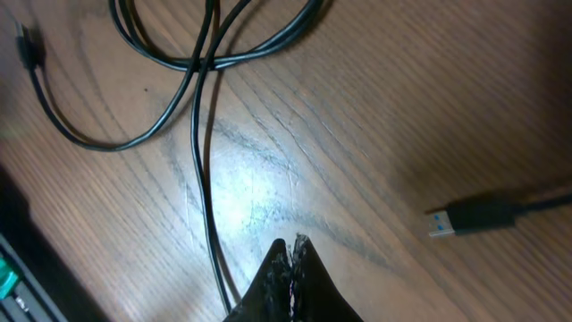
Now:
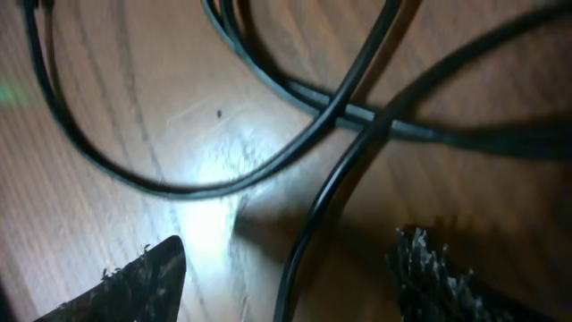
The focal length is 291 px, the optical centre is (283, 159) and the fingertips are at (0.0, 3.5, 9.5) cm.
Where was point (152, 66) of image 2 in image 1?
[106, 78]
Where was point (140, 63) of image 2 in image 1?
[100, 78]
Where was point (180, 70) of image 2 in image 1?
[121, 75]
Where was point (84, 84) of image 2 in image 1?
[72, 100]
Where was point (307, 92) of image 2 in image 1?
[182, 62]
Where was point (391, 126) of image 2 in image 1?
[214, 60]
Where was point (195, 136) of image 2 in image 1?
[137, 106]
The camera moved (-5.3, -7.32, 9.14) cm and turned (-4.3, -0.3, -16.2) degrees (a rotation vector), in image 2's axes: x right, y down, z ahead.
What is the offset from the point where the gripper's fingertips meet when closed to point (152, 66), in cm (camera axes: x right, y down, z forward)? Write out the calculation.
Same point in image 1: (106, 78)
Lens distortion: small
Corrected for the turn = (106, 78) rotated by (4.3, 0.3, 16.2) degrees = (136, 7)
Disparity in y = 7 - 66 = -59 px
Pixels from centre = 7 - 159 = -152 px
Depth = (focal length * move down - pixels from centre * move ahead) / disparity = (291 * (-7.32) - (-152) * 9.14) / (-59) = (-2130.12 - (-1389.28)) / (-59) = -740.84 / (-59) = 12.6 cm
Right of the camera = (x - centre x) * depth / focal length = (152 - 283) * 12.6 / 291 = -5.7 cm
Down from the camera = (y - centre y) * depth / focal length = (66 - 159) * 12.6 / 291 = -4.0 cm
From the fingertips = (right, down, depth) - fingertips = (-5.7, -4.0, 12.6) - (0.0, 3.5, 9.5) = (-5.7, -7.5, 3.1) cm
Is that point where the fingertips would close? no
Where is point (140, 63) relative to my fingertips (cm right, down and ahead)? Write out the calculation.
Same point in image 1: (100, 78)
Lens distortion: small
Corrected for the turn = (100, 78) rotated by (4.3, 0.3, 16.2) degrees = (130, 5)
Disparity in y = 5 - 63 = -58 px
Pixels from centre = 5 - 159 = -154 px
Depth = (focal length * move down - pixels from centre * move ahead) / disparity = (291 * (-7.32) - (-154) * 9.14) / (-58) = (-2130.12 - (-1407.56)) / (-58) = -722.56 / (-58) = 12.5 cm
Right of the camera = (x - centre x) * depth / focal length = (140 - 283) * 12.5 / 291 = -6.1 cm
Down from the camera = (y - centre y) * depth / focal length = (63 - 159) * 12.5 / 291 = -4.1 cm
From the fingertips = (right, down, depth) - fingertips = (-6.1, -4.1, 12.5) - (0.0, 3.5, 9.5) = (-6.1, -7.6, 3.0) cm
Is that point where the fingertips would close? no
